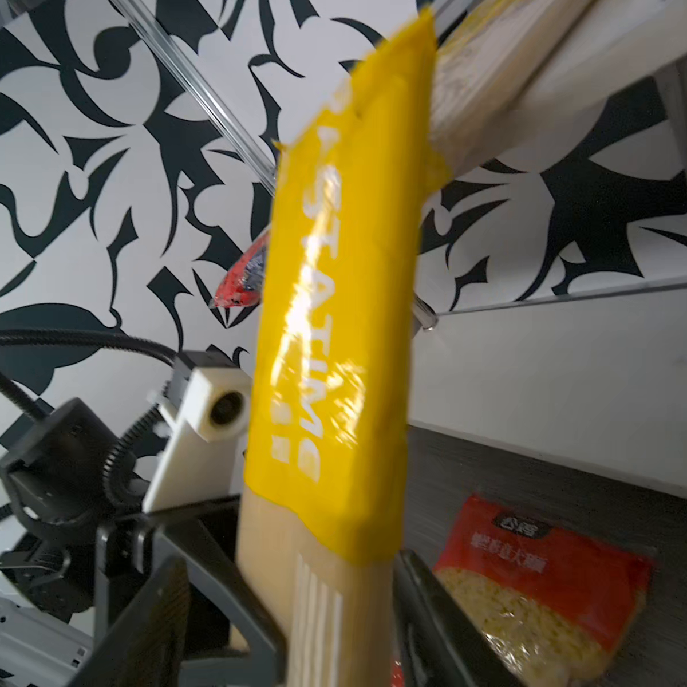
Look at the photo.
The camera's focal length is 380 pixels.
three-part end effector move to the pack seen at (337, 356): Right 1 centimeter, up 3 centimeters, forward 4 centimeters
